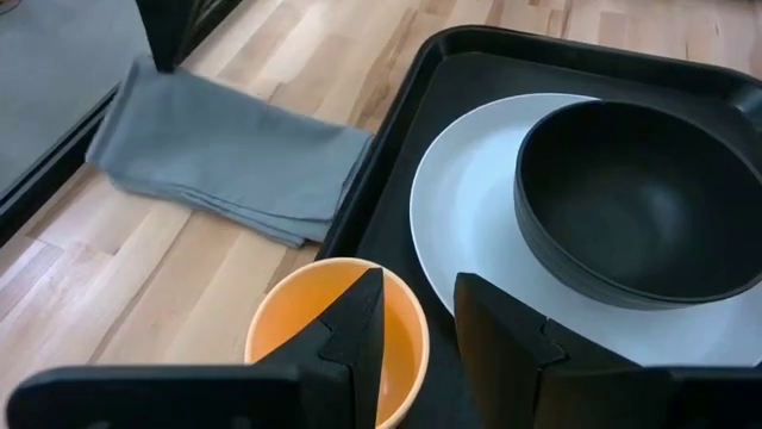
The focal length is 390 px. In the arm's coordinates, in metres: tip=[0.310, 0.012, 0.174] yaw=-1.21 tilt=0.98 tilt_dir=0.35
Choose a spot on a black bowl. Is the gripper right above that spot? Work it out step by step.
Black bowl: at (638, 201)
Going straight down, the gripper lands at: (398, 403)
Offset right in the image ~ 0.186 m
Offset up in the image ~ 0.132 m
Image right, in the arm's axes = (cos(yaw), sin(yaw)) = (cos(-1.21), sin(-1.21)) = (0.353, -0.936)
Image up, in the arm's axes = (-sin(yaw), cos(yaw)) = (0.936, 0.353)
Move = offset right * image right + offset up * image up = 0.186 * (0.353, -0.936) + 0.132 * (0.936, 0.353) = (0.189, -0.128) m
Target = tip + move = (0.310, 0.012) + (0.189, -0.128) = (0.499, -0.116) m
Distance to move = sqrt(0.189**2 + (-0.128)**2) = 0.228 m
Lined up (within 0.02 m)? 0.228 >= 0.02, so no
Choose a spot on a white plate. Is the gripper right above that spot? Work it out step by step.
White plate: at (464, 227)
Going straight down, the gripper lands at: (398, 403)
Offset right in the image ~ 0.056 m
Offset up in the image ~ 0.126 m
Image right, in the arm's axes = (cos(yaw), sin(yaw)) = (cos(-1.21), sin(-1.21)) = (0.353, -0.936)
Image up, in the arm's axes = (-sin(yaw), cos(yaw)) = (0.936, 0.353)
Move = offset right * image right + offset up * image up = 0.056 * (0.353, -0.936) + 0.126 * (0.936, 0.353) = (0.138, -0.008) m
Target = tip + move = (0.310, 0.012) + (0.138, -0.008) = (0.448, 0.004) m
Distance to move = sqrt(0.138**2 + (-0.008)**2) = 0.138 m
Lined up (within 0.02 m)? 0.138 >= 0.02, so no
